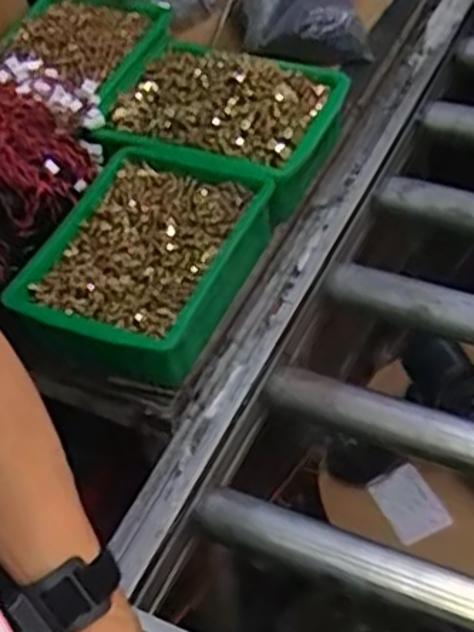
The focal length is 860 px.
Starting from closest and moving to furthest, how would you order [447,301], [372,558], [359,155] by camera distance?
[372,558]
[447,301]
[359,155]

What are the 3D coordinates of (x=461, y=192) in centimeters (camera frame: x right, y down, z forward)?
(24.4, -13.3, 94.8)

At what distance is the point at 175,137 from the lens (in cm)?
91.8

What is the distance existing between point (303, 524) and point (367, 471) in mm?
293

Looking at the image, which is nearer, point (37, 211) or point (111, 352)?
point (111, 352)

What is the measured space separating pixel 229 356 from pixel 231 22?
20.83 inches

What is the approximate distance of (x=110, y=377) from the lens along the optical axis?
0.80m

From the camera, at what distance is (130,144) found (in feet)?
3.03

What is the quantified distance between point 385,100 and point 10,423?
0.73m

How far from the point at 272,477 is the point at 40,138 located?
0.47m

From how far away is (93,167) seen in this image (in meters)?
0.93

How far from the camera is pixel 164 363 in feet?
2.48

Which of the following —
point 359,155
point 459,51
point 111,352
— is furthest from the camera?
point 459,51

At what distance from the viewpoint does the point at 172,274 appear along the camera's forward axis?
809 mm

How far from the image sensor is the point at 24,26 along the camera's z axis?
1071 mm

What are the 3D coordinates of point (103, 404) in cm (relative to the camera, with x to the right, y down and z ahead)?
(-12.5, 8.4, 80.9)

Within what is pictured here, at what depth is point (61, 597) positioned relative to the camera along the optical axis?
1.501 ft

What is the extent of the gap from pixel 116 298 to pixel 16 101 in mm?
240

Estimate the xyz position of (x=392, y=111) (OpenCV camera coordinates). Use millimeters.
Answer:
(183, -239, 1042)

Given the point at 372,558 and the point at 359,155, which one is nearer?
the point at 372,558

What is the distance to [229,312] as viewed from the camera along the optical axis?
0.87m

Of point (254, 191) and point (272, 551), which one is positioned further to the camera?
point (254, 191)

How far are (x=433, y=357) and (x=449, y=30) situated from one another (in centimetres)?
42.1
